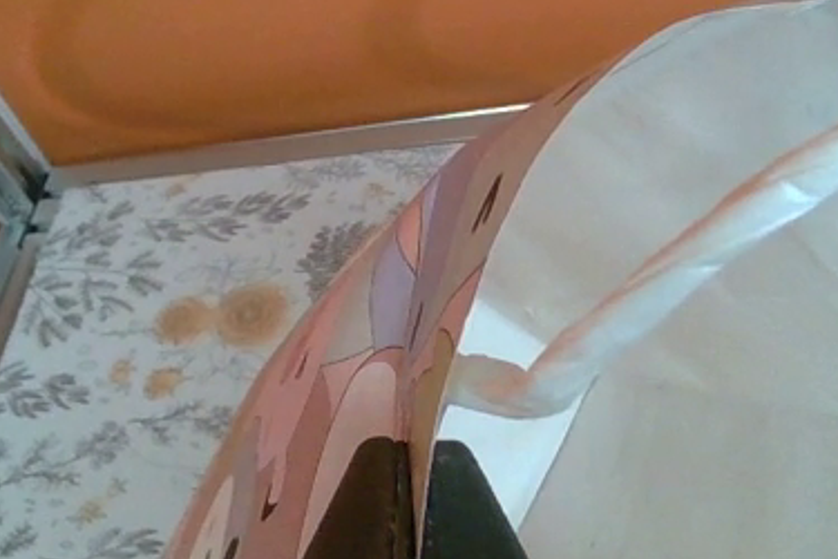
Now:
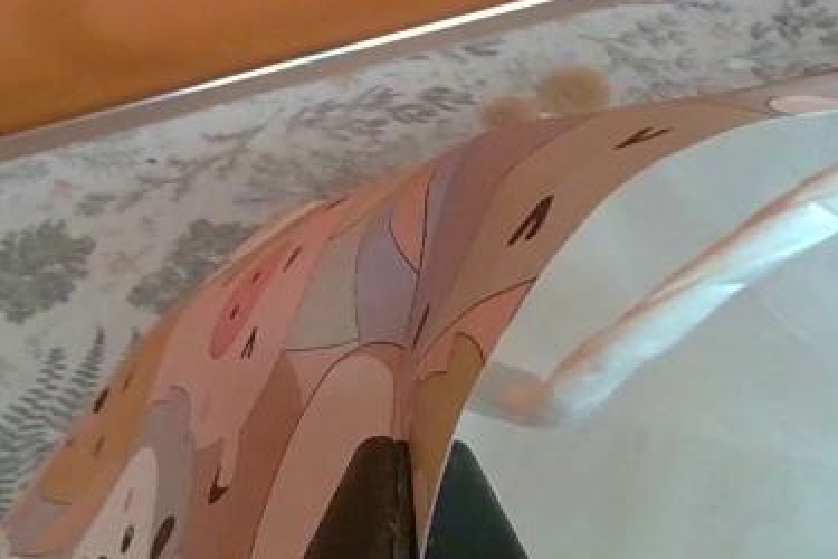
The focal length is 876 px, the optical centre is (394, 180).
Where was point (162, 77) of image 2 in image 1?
[475, 94]
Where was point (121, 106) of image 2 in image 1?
[433, 118]
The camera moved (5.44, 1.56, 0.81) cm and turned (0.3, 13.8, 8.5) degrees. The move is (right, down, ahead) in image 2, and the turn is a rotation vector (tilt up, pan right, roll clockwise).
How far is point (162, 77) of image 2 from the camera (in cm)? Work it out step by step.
Same point in image 1: (475, 94)
Lens distortion: small
Corrected for the turn = (475, 94) rotated by (-0.3, -13.8, -8.5) degrees = (250, 103)
Parallax in x = 250 - 162 = 88 px
Pixels from centre = 250 - 394 = -144 px
Depth = (focal length * move right - pixels from centre * move ahead) / parallax = (876 * 5.44 - (-144) * 0.81) / 88 = (4765.44 - (-116.64)) / 88 = 4882.08 / 88 = 55.5 cm
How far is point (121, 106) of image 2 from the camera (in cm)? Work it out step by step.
Same point in image 1: (433, 118)
Lens distortion: small
Corrected for the turn = (433, 118) rotated by (-0.3, -13.8, -8.5) degrees = (211, 132)
Parallax in x = 211 - 121 = 90 px
Pixels from centre = 211 - 394 = -183 px
Depth = (focal length * move right - pixels from centre * move ahead) / parallax = (876 * 5.44 - (-183) * 0.81) / 90 = (4765.44 - (-148.23)) / 90 = 4913.67 / 90 = 54.6 cm
